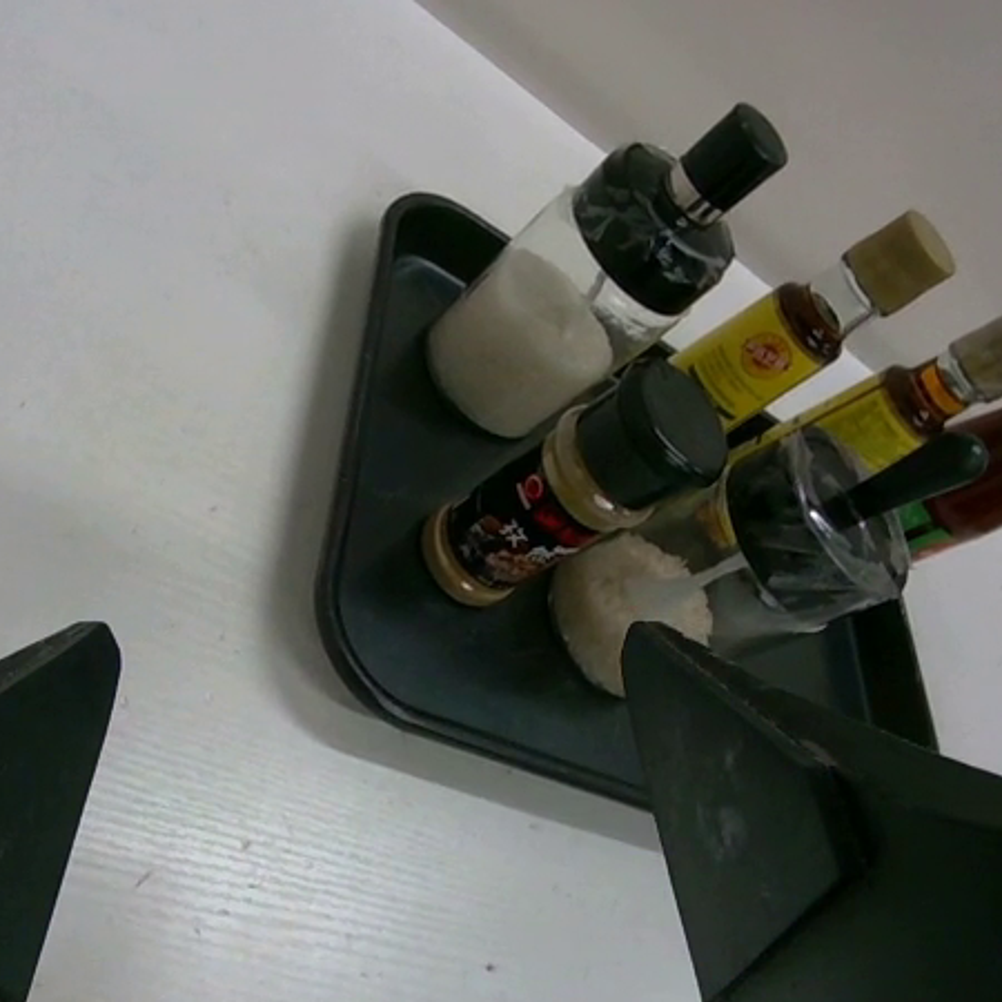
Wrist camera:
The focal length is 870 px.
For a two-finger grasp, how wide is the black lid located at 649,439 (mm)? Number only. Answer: 42
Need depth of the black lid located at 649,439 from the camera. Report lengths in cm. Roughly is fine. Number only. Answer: 24
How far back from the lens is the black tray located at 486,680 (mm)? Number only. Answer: 306
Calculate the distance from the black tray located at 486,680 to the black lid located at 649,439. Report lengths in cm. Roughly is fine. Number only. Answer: 11
